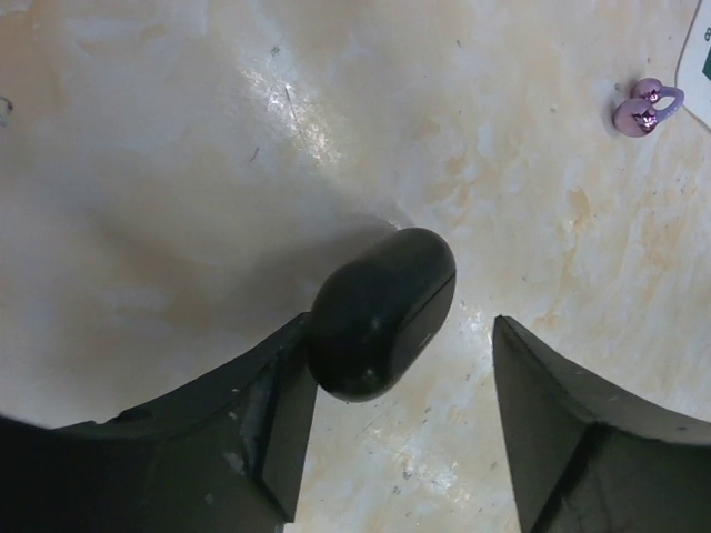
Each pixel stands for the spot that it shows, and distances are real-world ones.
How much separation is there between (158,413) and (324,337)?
1.49 inches

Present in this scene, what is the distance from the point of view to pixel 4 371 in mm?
125

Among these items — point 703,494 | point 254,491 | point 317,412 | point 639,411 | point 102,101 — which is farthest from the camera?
point 317,412

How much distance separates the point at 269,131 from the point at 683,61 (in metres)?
0.22

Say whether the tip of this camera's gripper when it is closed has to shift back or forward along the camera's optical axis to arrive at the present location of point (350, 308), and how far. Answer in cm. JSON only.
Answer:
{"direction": "back", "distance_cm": 4.0}

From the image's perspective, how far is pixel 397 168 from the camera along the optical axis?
16.3 cm

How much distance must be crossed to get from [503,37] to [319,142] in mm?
84

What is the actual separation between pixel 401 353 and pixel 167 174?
0.255ft

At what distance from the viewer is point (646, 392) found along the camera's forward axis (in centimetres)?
27.0

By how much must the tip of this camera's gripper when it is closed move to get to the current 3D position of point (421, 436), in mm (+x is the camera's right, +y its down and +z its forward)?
(12, 50, 44)

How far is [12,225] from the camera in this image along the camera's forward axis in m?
0.12

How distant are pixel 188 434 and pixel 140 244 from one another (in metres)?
0.08

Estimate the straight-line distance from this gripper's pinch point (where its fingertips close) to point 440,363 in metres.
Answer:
0.05

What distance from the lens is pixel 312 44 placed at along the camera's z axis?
0.466 feet

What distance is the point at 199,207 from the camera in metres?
0.14

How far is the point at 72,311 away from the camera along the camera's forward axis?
0.422 ft

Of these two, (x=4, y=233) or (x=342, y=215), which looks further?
(x=342, y=215)

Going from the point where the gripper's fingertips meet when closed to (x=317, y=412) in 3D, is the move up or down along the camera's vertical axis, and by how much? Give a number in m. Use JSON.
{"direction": "down", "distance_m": 0.031}

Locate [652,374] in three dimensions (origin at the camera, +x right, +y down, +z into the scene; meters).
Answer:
(0.178, 0.065, 0.270)

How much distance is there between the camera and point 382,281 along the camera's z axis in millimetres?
113

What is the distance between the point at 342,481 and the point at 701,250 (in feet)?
0.82

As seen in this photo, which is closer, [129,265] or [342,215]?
[129,265]

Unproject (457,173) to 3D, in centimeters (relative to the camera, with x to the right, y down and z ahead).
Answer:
(3.8, -3.4, 17.5)

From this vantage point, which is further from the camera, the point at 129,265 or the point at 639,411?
the point at 129,265

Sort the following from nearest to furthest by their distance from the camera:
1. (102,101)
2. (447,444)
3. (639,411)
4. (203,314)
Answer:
(639,411)
(102,101)
(203,314)
(447,444)

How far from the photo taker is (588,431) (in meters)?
0.08

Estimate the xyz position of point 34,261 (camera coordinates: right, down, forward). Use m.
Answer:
(-0.077, -0.001, 0.123)
